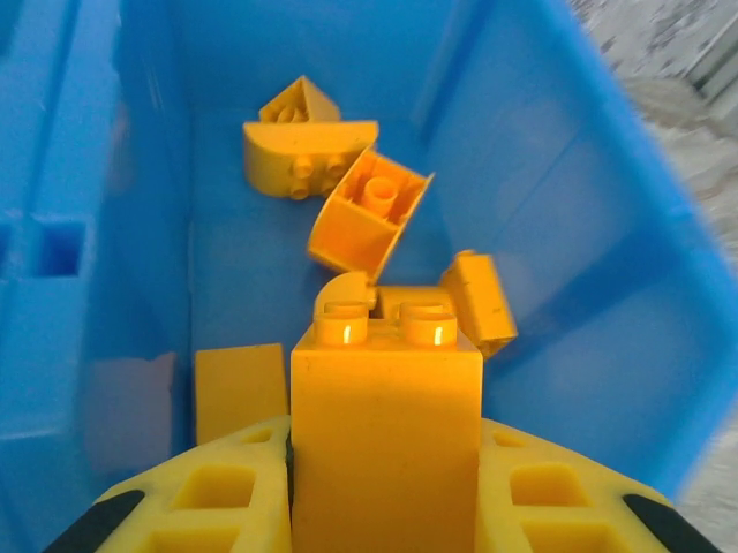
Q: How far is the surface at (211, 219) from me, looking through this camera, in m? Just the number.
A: 0.210
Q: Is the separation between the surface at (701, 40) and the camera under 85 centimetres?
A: Yes
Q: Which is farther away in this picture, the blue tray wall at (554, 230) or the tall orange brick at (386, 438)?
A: blue tray wall
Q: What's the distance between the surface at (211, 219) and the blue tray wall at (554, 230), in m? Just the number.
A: 0.149
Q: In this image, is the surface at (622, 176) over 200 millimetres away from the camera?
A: No
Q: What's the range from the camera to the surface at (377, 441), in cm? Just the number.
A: 7.1
